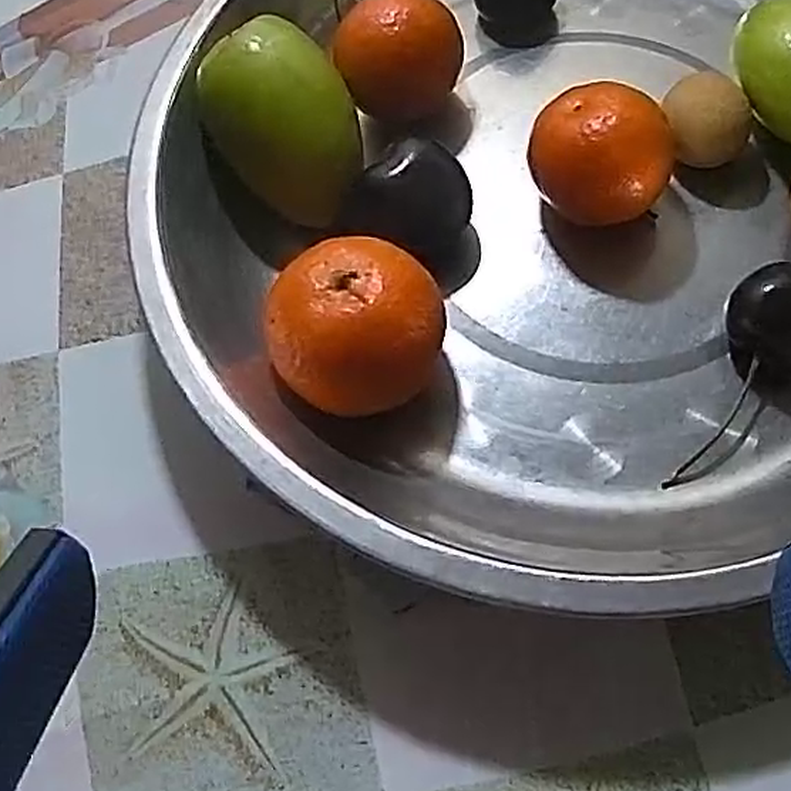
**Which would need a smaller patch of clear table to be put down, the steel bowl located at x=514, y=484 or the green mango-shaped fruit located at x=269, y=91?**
the green mango-shaped fruit

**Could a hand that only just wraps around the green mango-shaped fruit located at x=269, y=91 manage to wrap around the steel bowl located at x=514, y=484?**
no

